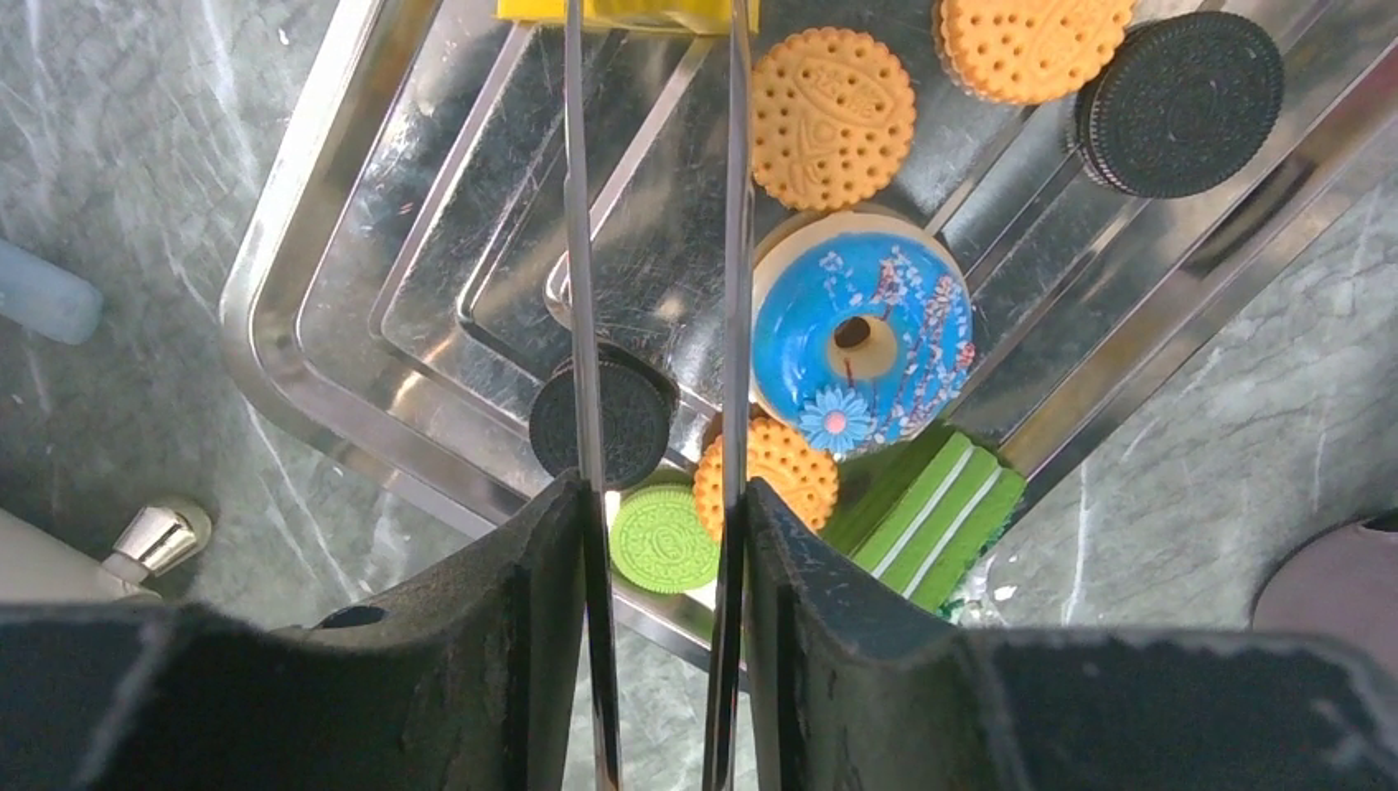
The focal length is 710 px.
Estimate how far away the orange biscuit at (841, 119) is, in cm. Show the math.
Physical size ~ 4.3 cm
Opposite edges: (754, 119), (914, 119)
Apparent size = 914 - 754 = 160 px
Depth = focal length * physical size / apparent size = 710 * 4.3 / 160 = 19.1 cm
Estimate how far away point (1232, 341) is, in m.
0.22
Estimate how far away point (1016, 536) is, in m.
0.26
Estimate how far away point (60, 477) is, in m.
0.27
